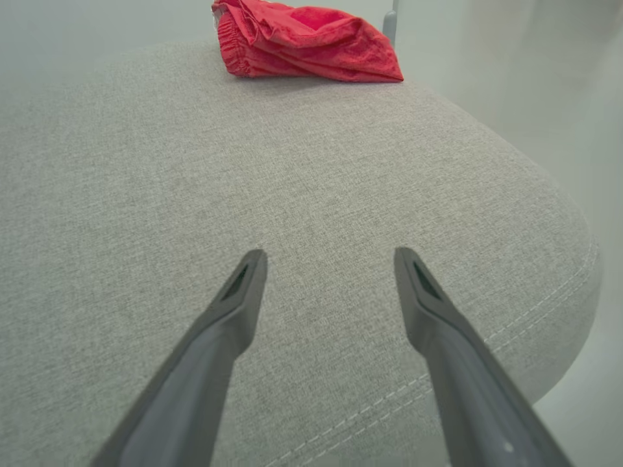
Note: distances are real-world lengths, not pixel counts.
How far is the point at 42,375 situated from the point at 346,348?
0.14 m

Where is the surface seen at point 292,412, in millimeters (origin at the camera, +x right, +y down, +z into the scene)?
(-8, 80, 141)

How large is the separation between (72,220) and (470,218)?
245 mm

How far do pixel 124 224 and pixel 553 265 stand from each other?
10.27 inches

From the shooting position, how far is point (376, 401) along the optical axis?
0.481ft

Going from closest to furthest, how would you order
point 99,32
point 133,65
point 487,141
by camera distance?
1. point 487,141
2. point 133,65
3. point 99,32

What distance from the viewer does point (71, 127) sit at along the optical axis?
0.821 feet

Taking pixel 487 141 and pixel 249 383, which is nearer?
pixel 249 383

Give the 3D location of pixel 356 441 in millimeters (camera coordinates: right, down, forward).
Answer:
(20, 94, 142)

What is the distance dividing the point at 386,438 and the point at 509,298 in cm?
10.1

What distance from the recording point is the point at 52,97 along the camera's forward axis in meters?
0.29

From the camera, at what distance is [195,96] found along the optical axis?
10.97 inches

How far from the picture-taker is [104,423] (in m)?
0.13

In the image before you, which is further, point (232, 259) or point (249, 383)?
point (232, 259)

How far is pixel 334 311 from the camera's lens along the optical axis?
165 millimetres

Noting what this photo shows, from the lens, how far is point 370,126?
0.26m

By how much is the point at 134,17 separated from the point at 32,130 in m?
0.54

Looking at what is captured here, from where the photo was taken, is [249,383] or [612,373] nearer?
[249,383]

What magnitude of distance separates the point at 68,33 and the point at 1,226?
62.9 cm

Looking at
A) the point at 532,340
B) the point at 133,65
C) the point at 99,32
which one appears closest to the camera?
the point at 532,340

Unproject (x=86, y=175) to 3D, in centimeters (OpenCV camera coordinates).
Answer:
(-15.0, -3.9, 21.3)

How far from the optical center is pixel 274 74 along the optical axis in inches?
11.61

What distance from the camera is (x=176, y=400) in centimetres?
6.1
